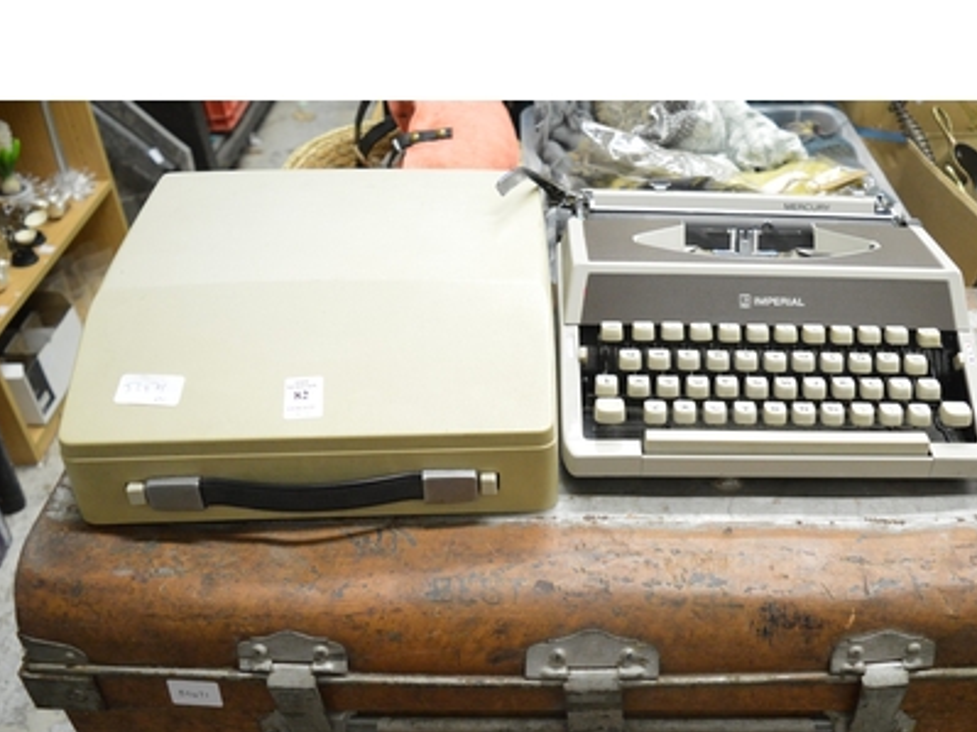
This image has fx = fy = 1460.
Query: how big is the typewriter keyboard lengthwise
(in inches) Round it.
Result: 10 in
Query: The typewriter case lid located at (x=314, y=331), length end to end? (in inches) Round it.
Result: 12 in
